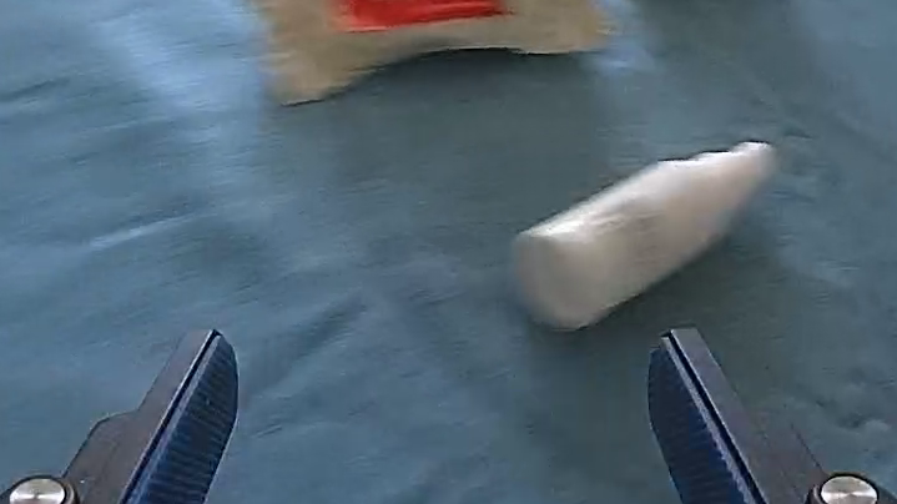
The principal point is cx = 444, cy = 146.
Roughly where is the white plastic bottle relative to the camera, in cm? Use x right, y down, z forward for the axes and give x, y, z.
[5.2, 2.5, 20.0]
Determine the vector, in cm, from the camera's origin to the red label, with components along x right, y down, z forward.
[-0.9, -4.8, 27.1]
